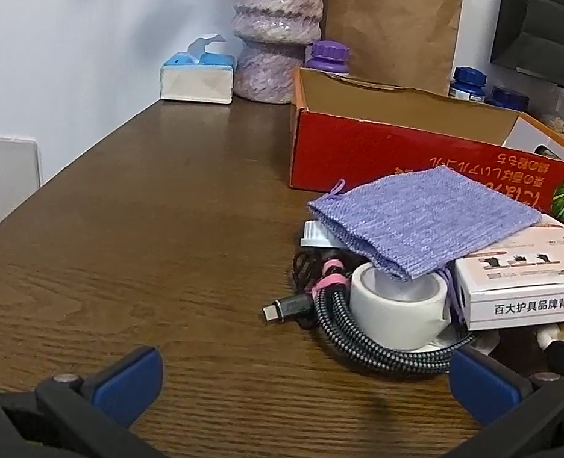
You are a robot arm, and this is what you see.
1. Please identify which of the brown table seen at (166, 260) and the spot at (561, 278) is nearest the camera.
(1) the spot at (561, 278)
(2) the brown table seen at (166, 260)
(1) the spot at (561, 278)
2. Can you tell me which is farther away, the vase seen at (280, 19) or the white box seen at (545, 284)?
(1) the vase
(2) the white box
(1) the vase
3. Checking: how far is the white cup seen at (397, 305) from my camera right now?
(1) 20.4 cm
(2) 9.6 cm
(1) 20.4 cm
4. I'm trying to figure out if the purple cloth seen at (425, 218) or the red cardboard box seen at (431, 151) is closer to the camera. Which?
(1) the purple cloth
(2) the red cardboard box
(1) the purple cloth
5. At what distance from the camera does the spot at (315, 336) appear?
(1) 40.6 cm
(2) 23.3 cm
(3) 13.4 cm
(2) 23.3 cm
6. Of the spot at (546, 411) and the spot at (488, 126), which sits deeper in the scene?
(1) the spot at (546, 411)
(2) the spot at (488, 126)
(2) the spot at (488, 126)
